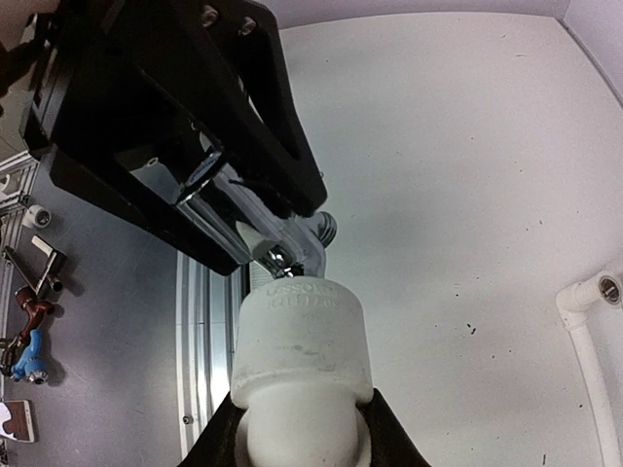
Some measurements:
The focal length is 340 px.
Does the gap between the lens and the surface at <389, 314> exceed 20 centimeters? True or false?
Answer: true
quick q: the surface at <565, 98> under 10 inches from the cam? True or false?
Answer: false
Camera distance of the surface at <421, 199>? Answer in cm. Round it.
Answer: about 41 centimeters
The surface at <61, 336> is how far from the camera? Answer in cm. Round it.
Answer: about 42 centimeters
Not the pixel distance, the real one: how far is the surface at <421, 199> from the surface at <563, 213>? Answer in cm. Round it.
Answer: about 21 centimeters
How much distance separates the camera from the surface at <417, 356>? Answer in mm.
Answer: about 343 millimeters
